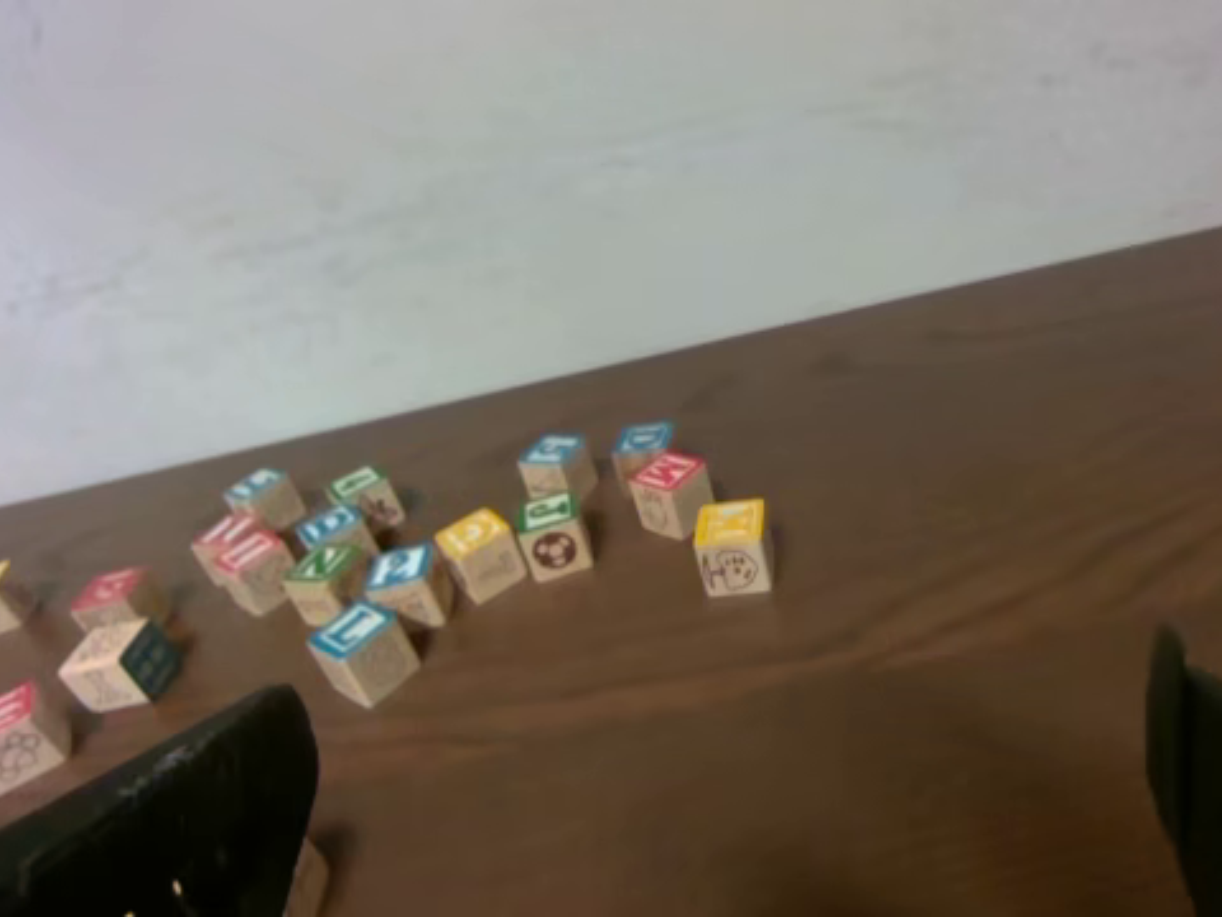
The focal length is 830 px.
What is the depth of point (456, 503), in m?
0.50
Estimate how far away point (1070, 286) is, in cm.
58.3
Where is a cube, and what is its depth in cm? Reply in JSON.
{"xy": [477, 543], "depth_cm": 39.5}
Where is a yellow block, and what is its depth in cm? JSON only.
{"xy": [731, 520], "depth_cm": 36.9}
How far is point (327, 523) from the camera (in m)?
0.44
